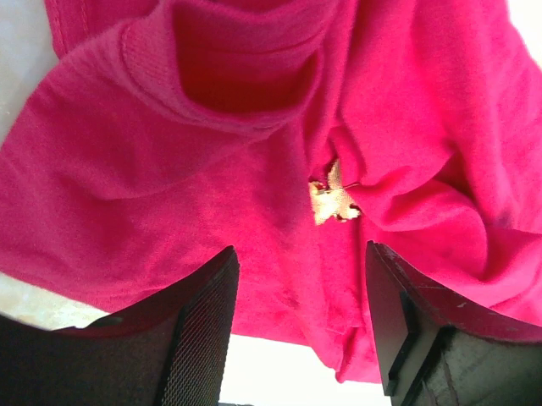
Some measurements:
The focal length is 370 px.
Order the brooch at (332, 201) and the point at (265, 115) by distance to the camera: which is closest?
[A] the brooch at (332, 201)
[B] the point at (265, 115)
B
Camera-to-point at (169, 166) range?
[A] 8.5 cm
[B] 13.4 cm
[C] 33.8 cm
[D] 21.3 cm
B
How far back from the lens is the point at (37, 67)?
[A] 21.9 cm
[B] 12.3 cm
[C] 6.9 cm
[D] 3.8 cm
B
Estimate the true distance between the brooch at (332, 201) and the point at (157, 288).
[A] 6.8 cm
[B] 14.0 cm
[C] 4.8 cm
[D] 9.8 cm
D
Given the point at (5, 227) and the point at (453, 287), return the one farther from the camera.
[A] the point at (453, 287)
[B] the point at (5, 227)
A
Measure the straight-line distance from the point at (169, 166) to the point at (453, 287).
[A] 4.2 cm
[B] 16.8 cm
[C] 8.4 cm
B
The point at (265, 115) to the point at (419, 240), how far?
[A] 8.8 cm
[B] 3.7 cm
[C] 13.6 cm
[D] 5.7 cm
C
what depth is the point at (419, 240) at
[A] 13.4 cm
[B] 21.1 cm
B
